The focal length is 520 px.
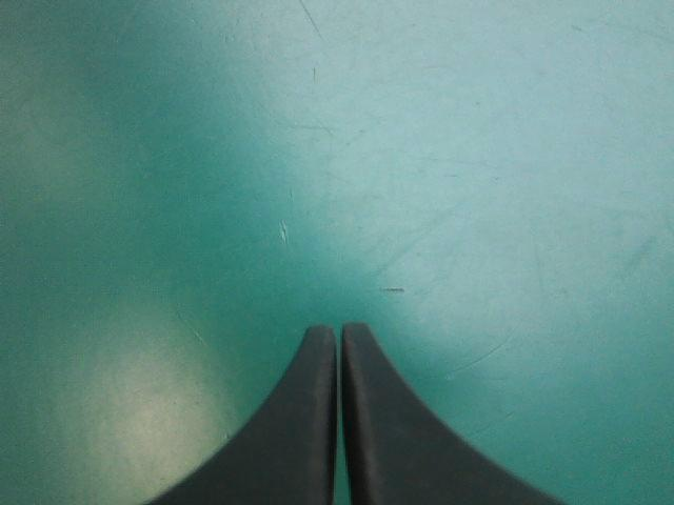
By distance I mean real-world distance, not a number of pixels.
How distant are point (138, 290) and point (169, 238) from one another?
25 millimetres

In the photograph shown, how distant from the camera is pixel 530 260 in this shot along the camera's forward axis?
0.699 feet

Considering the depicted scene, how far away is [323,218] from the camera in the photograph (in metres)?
0.217

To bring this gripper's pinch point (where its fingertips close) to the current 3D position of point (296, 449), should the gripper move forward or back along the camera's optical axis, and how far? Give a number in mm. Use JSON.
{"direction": "back", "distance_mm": 50}

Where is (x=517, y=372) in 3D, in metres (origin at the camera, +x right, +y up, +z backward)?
(0.073, -0.058, -0.208)

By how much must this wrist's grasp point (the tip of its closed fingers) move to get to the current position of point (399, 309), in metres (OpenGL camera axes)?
(0.026, -0.003, -0.092)

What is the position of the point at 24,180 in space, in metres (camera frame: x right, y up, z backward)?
(-0.130, 0.019, -0.222)

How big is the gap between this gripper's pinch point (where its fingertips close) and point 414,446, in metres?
0.051

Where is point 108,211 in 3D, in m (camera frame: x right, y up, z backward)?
(-0.094, 0.006, -0.220)

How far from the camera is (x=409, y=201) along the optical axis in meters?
0.217

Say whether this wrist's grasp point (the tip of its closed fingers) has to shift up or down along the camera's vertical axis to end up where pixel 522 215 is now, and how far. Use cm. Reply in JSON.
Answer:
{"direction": "up", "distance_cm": 3.6}

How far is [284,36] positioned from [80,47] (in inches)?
3.49

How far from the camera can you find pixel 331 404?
0.298ft

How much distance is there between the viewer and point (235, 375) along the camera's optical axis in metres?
0.211

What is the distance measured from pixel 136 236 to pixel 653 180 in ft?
0.703

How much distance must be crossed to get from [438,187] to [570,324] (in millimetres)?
75

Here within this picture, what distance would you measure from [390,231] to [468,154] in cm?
4.6

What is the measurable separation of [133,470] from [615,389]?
7.56 inches

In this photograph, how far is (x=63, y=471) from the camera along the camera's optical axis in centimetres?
20.8

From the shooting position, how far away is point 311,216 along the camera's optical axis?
0.218m

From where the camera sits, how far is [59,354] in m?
0.214

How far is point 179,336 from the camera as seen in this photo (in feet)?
0.700
